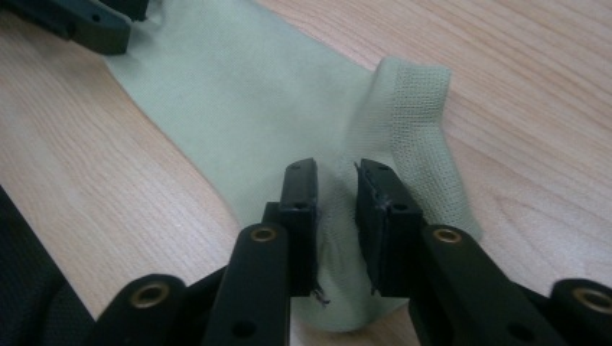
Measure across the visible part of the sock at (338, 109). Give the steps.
Actual size ≈ 7.5 cm
Opposite edges: (223, 198), (403, 60)
Apparent size = √((403 - 223)² + (198 - 60)²) = 227 px
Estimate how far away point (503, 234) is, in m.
0.105
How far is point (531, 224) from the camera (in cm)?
10.5
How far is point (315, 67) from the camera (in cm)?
12.0
